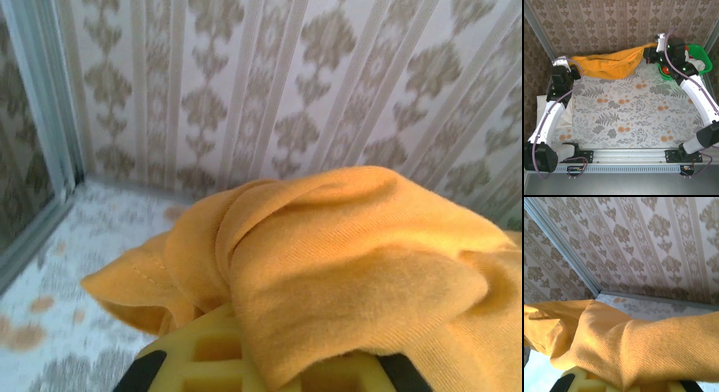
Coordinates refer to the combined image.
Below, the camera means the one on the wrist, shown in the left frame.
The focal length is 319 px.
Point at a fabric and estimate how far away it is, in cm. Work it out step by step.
Pixel: (351, 253)
Edge pixels: (302, 370), (304, 178)
Apparent size = √((304 - 302)² + (370 - 178)²) = 192 px
Physical size ≈ 4.4 cm
Distance = focal length · physical size / apparent size = 319 · 4.4 / 192 = 7.3 cm
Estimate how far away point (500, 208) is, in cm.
53.0
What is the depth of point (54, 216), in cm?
46.8
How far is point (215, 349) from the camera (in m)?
0.07
